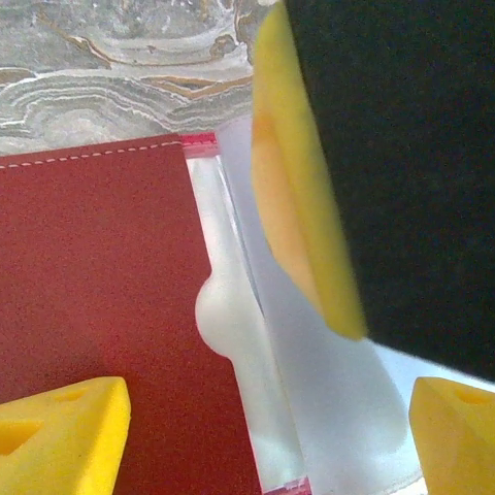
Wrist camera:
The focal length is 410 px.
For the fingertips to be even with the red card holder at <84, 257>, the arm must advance 2 cm.
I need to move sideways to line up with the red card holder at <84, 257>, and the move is 5 cm to the left.
